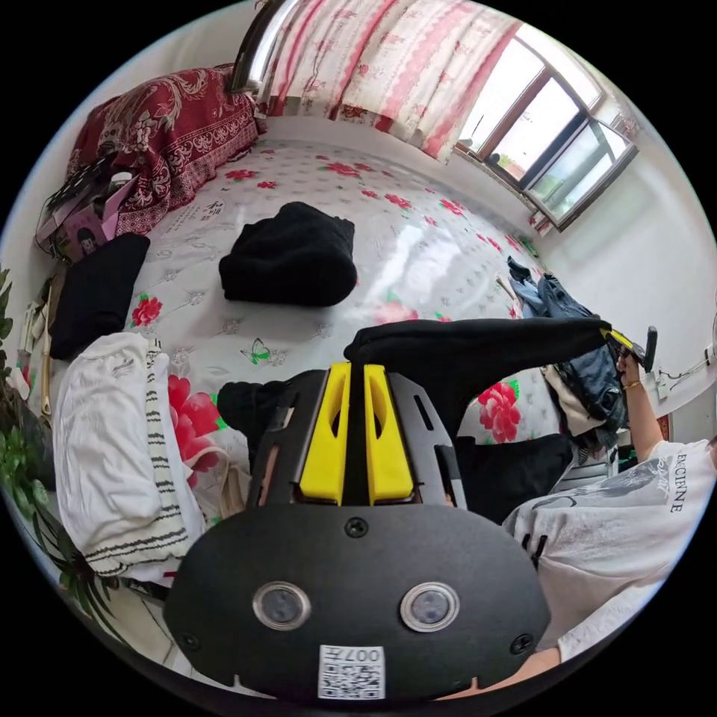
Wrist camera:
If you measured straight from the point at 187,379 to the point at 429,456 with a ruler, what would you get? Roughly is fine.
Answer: approximately 0.39 metres
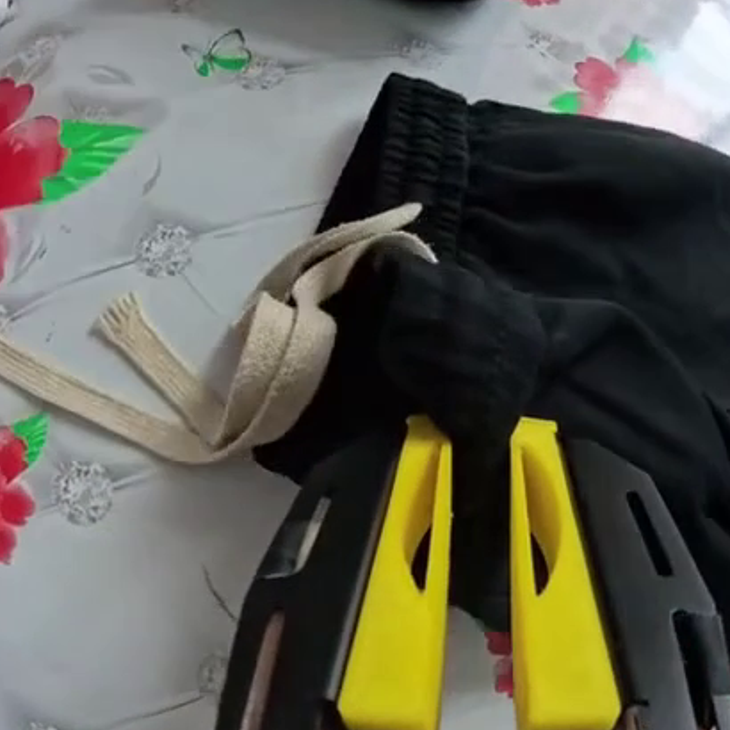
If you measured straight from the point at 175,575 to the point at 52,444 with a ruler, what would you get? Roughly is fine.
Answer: approximately 0.09 metres
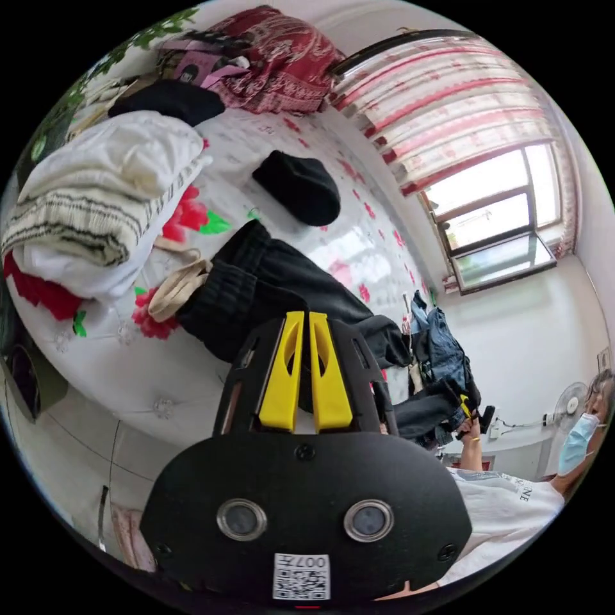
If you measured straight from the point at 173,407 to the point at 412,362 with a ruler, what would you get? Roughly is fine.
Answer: approximately 1.00 metres
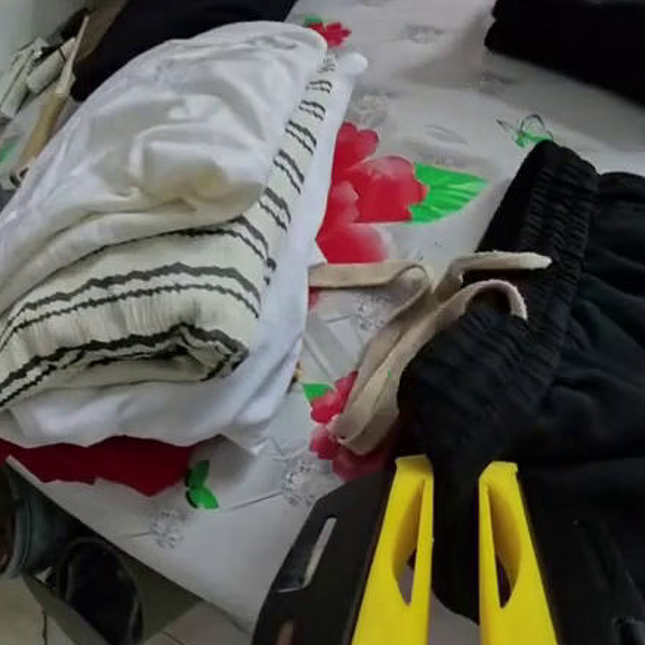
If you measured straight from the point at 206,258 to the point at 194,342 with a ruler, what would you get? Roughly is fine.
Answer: approximately 0.04 metres
